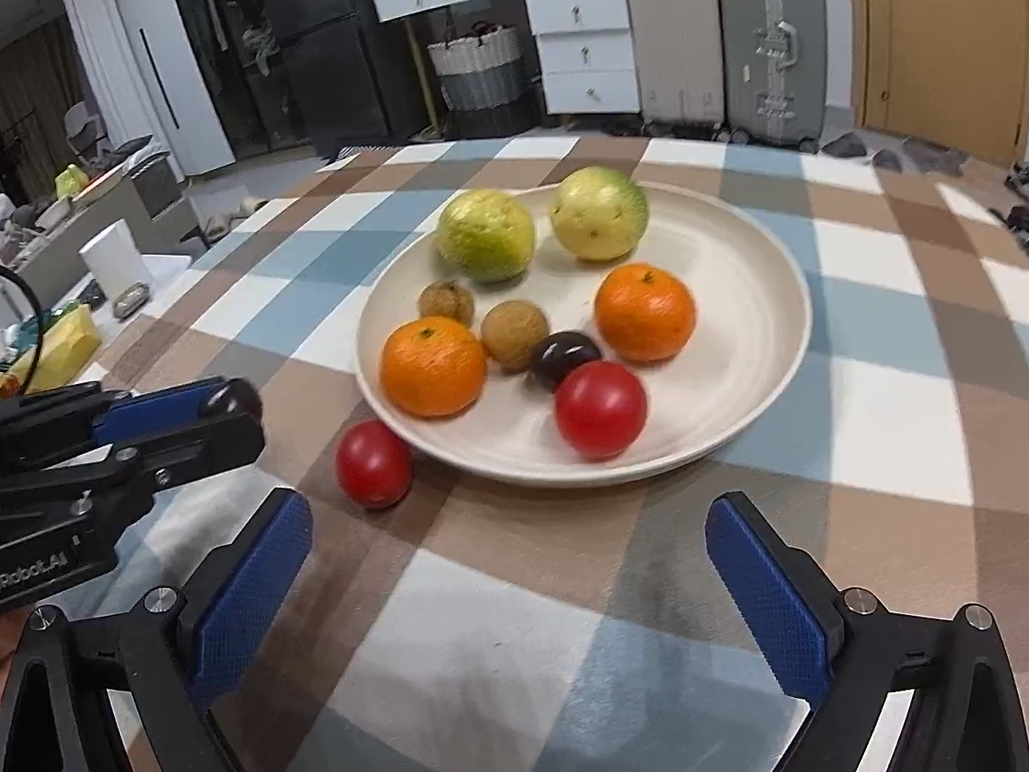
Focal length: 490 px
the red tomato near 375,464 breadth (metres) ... 0.03
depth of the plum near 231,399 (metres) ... 0.15
